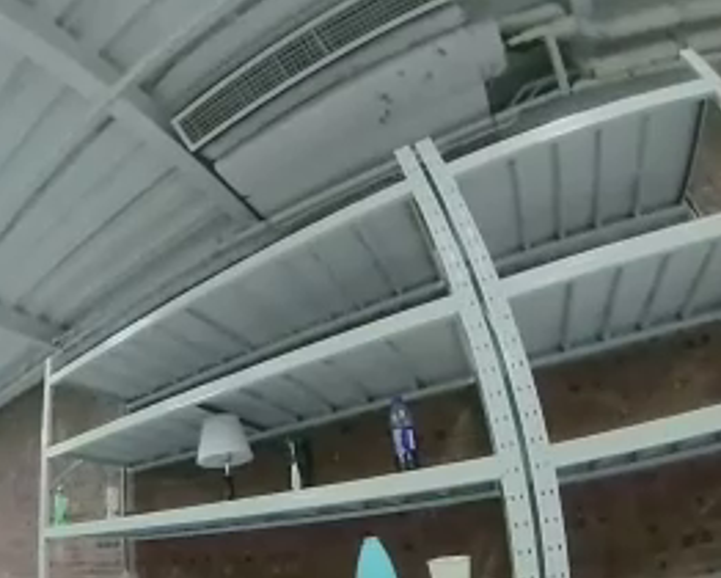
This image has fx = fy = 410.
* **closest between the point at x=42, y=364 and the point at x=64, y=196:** point at x=64, y=196
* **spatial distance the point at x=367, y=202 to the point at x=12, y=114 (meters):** 1.68
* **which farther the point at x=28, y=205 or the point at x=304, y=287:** point at x=28, y=205
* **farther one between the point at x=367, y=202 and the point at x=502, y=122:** point at x=502, y=122
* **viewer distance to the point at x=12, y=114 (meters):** 1.60
